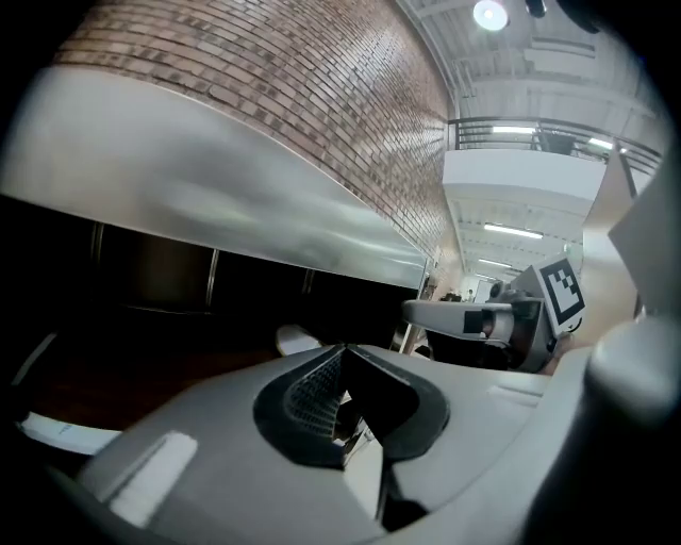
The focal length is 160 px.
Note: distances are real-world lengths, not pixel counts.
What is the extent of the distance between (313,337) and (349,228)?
12.87 inches

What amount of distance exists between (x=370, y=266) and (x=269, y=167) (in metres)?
0.146

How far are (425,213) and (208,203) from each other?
6.525 ft

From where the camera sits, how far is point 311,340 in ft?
1.235

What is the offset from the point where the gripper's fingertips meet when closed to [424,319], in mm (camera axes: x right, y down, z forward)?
(69, -7, 26)

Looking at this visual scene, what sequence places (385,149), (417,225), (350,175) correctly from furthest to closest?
(417,225)
(385,149)
(350,175)

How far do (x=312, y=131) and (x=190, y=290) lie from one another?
2.566 feet

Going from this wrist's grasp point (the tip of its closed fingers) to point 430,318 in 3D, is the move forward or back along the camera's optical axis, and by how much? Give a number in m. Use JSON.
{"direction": "forward", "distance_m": 0.022}

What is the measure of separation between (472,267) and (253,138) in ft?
21.272

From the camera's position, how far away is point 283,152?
92 millimetres

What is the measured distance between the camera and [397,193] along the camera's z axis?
1.167 m

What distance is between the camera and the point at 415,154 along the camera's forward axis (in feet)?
4.150

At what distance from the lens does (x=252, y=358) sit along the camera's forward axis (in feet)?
1.042

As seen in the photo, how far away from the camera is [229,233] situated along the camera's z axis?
0.083 metres

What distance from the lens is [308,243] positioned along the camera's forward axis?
0.124 m

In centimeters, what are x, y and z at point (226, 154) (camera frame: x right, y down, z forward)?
(-6.6, -6.7, 6.9)

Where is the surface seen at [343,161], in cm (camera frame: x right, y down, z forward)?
(1.2, -56.8, 74.4)

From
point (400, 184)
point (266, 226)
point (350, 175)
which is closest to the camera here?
point (266, 226)

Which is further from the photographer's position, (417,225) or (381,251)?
(417,225)

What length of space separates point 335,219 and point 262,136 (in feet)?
0.278

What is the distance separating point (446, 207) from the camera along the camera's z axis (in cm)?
232.3

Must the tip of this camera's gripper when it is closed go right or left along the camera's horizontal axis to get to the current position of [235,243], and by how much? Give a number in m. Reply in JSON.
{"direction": "left", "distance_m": 0.072}

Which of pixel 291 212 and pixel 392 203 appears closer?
pixel 291 212

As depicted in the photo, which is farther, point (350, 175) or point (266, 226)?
point (350, 175)

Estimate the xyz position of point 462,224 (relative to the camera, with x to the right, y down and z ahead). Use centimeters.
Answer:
(287.0, -109.3, 320.6)

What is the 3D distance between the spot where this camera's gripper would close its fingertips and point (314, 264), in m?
0.069

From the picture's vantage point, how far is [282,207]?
10.3cm
